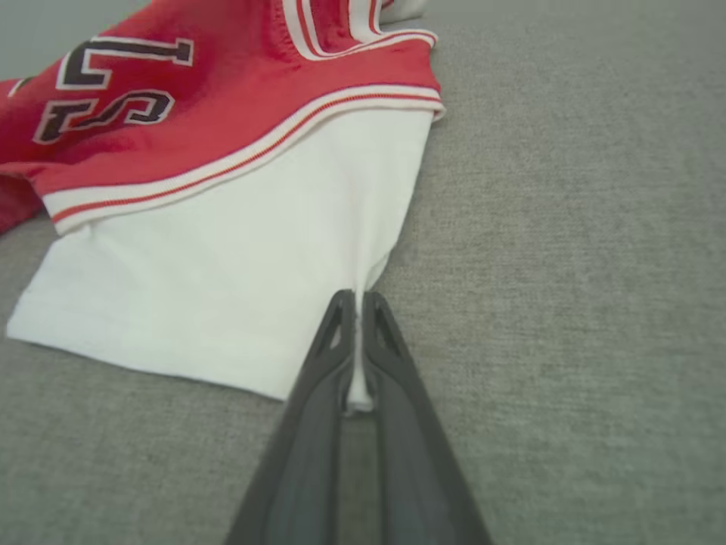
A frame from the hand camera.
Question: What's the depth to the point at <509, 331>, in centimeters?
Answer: ~10.1 centimeters.

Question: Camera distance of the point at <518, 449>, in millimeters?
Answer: ~85 millimeters.

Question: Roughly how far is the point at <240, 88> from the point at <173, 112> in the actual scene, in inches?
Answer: ~1.5 inches.

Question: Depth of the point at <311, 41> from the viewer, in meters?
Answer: ~0.224 meters.

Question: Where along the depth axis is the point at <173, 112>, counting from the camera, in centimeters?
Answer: ~19.5 centimeters.

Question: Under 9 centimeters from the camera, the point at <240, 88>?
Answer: No.

